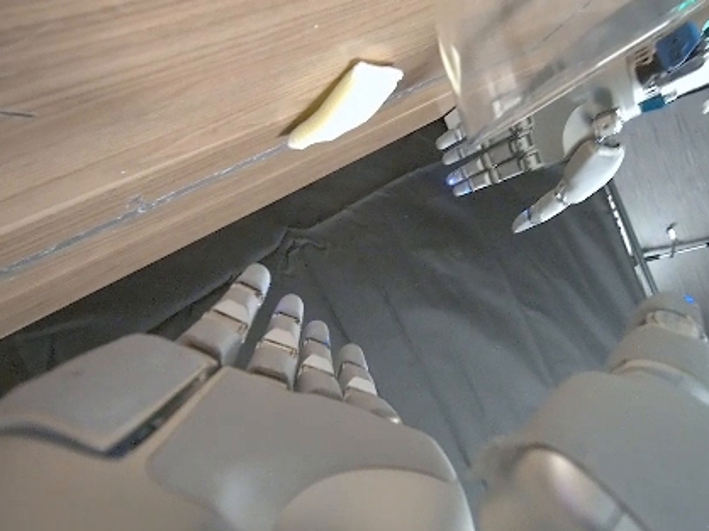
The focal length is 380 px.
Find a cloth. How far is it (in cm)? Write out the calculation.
Position in the image: (346, 100)
Opposite edges: (304, 149), (386, 63)
Span in the image = √((386 − 304)² + (149 − 63)²) = 119 px
True span ≈ 10.4 cm
Depth = focal length × true span ÷ span in the image = 380 × 10.4 ÷ 119 = 33.2 cm
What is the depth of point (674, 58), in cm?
27.9
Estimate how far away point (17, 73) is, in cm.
14.2
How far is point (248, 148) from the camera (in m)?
0.354
